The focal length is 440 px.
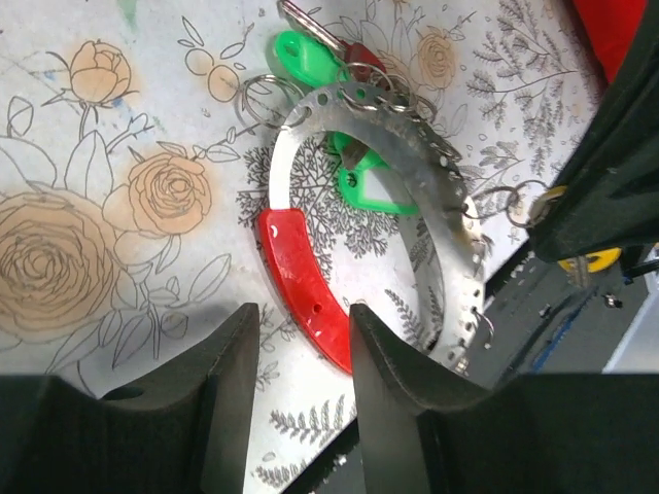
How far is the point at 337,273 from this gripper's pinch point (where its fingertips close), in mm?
34

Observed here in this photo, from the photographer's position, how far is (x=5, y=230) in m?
0.113

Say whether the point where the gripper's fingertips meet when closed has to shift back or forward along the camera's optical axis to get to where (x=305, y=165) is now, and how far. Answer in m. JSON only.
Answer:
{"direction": "forward", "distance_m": 0.021}

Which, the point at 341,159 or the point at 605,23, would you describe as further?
the point at 605,23

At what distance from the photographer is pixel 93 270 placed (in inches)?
4.94

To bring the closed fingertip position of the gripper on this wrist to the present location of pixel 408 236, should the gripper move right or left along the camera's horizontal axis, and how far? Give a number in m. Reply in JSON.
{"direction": "right", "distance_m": 0.044}

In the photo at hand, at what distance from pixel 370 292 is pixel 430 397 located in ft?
0.391

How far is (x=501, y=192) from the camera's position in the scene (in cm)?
24.7

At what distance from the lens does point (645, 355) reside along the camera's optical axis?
0.364 metres

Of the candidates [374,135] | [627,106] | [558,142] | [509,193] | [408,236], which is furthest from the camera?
[558,142]

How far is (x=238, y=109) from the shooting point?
15.3cm

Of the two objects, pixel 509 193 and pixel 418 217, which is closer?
pixel 418 217

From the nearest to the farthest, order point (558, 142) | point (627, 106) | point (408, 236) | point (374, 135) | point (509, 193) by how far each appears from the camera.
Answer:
1. point (627, 106)
2. point (374, 135)
3. point (408, 236)
4. point (509, 193)
5. point (558, 142)

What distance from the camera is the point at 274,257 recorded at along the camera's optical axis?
0.510 feet

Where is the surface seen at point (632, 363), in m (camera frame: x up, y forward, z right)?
(-0.091, 0.349, 0.235)

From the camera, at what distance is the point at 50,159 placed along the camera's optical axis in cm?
11.9

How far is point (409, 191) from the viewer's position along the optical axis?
187mm

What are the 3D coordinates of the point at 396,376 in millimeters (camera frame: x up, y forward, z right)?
(-25, 84, 13)

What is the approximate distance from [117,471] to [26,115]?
10.8 cm

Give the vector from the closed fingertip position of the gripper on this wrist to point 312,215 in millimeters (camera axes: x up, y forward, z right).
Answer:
(32, 23, 1)

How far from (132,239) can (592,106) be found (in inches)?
12.47

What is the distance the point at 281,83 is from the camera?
0.164 meters

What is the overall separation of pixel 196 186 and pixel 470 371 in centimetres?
16.7

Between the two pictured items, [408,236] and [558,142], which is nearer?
[408,236]

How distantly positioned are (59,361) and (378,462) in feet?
0.300

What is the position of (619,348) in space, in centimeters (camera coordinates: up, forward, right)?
(-7.5, 33.1, 21.4)

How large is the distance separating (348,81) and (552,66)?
7.14 inches
